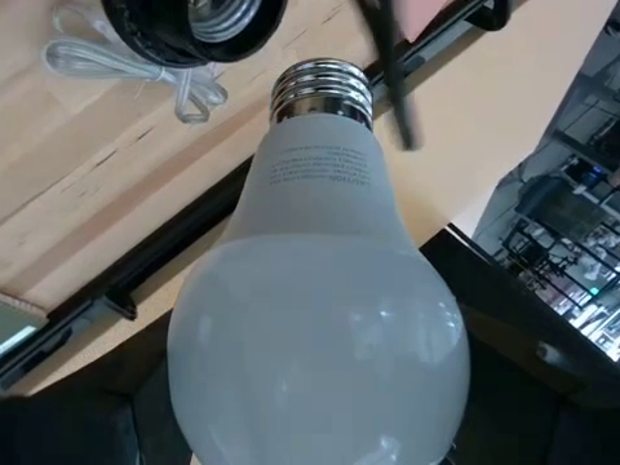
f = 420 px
Please report the distance between the lens and the white lightbulb at (317,297). I need it in millimetres. Use a full sentence.
Answer:
In camera coordinates, the white lightbulb at (317,297) has a depth of 61 millimetres.
Check which of the point at (389,353) and the point at (225,72) is farther from the camera. Use a full sentence.
Answer:
Looking at the point at (389,353) and the point at (225,72), the one further back is the point at (225,72).
Tell me if the point at (376,433) is beyond 30 millimetres from the camera. Reply YES or NO.
Answer:
YES
Is the distance from the camera to the point at (75,379) smaller than the distance from the camera to the point at (119,164)? Reply YES or NO.
Answer:
YES
What's the length of the vector from the point at (246,103) to the white lightbulb at (317,297) (millimetres)? Use a full sentence.
Answer:
The point at (246,103) and the white lightbulb at (317,297) are 407 millimetres apart.
